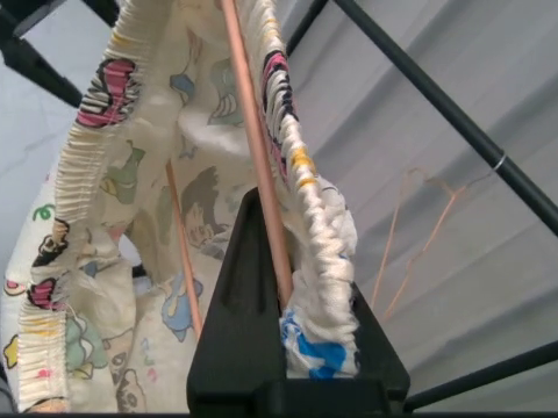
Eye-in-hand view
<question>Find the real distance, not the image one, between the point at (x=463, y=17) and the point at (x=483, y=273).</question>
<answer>Just about 0.80 m.</answer>
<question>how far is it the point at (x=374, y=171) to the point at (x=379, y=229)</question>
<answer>Roughly 0.23 m in a straight line.</answer>
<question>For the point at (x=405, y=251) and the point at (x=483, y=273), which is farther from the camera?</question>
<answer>Farther: the point at (x=405, y=251)</answer>
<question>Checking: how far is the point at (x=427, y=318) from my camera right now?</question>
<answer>Looks like 1.38 m.</answer>
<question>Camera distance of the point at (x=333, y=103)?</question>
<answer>Somewhere near 1.60 m.</answer>
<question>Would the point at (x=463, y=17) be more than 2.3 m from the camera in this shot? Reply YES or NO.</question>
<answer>NO.</answer>
